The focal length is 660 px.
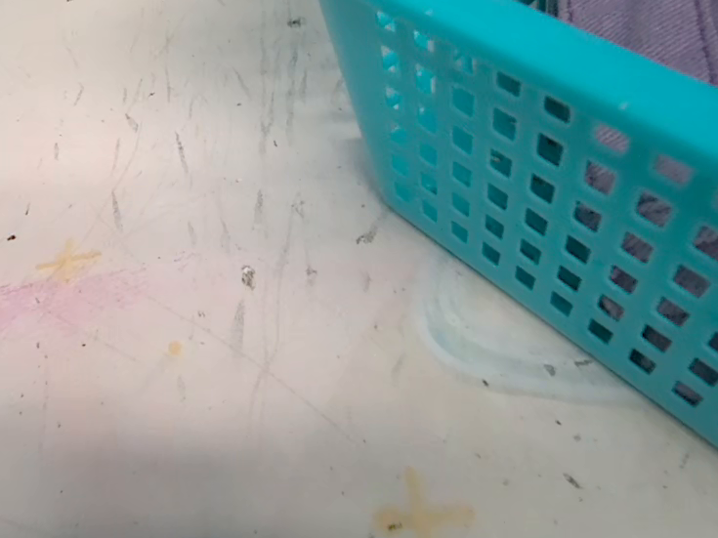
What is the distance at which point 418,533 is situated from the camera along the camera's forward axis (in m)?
0.179

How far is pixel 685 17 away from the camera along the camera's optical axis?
21.3cm

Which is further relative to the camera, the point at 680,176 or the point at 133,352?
the point at 133,352

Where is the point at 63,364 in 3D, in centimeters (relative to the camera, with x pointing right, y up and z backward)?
(-9.3, -2.9, -19.4)

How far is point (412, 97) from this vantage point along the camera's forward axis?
17.2cm

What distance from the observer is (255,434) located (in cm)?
18.8

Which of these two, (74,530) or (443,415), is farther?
(443,415)

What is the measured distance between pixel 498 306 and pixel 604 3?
91mm

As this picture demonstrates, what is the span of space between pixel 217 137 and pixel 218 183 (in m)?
0.022

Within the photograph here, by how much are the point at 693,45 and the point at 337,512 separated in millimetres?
158

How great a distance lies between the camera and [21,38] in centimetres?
28.0

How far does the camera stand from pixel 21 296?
20.6 cm

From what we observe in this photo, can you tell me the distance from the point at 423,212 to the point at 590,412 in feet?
0.219

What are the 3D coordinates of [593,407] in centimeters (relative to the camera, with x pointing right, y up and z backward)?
(5.8, -3.3, -20.0)

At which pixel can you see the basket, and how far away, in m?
(592,208), 0.162 m

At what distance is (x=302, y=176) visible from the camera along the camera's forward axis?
238mm

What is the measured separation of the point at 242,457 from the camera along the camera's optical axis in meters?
0.185
